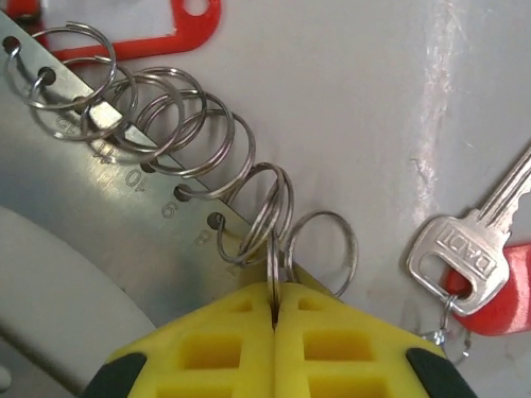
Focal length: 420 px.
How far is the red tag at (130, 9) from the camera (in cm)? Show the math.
Real size ≈ 4.4 cm
Endpoints: (40, 18), (221, 1)
Apparent size = sqrt((221 - 40)^2 + (18 - 1)^2) = 182 px
Depth = focal length * real size / apparent size = 420 * 4.4 / 182 = 10.2 cm
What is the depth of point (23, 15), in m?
0.10
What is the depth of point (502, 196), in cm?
11.1
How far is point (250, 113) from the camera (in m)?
0.10
